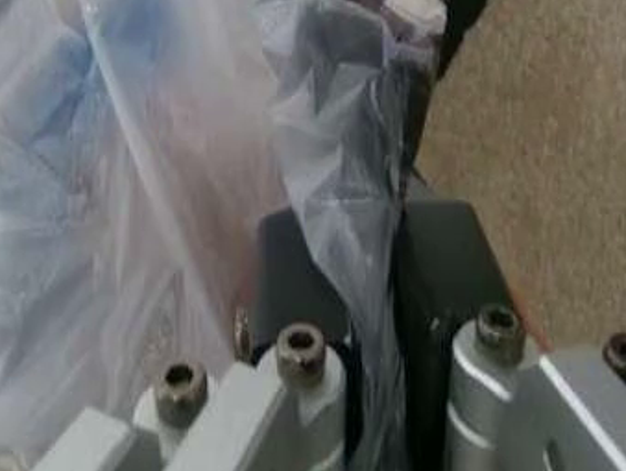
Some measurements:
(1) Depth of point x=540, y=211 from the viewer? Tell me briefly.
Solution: 453 millimeters.
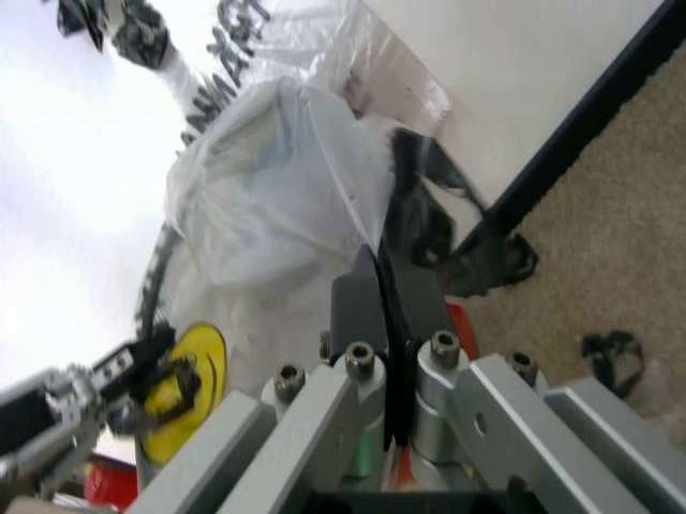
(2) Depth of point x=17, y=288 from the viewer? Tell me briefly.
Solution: 578 millimeters.
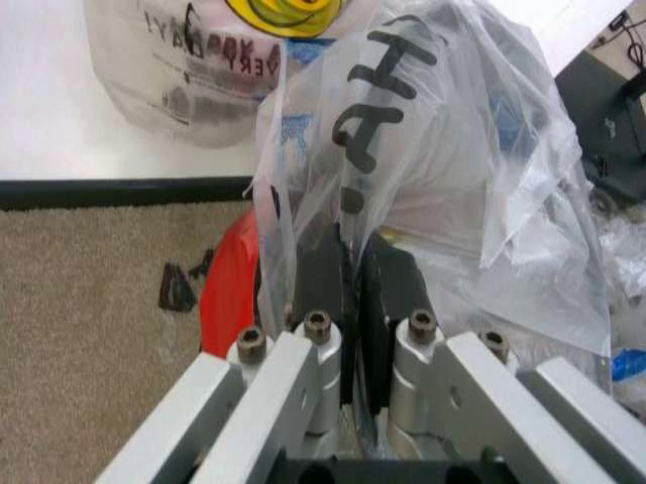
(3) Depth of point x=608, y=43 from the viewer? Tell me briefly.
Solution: 1508 millimeters.
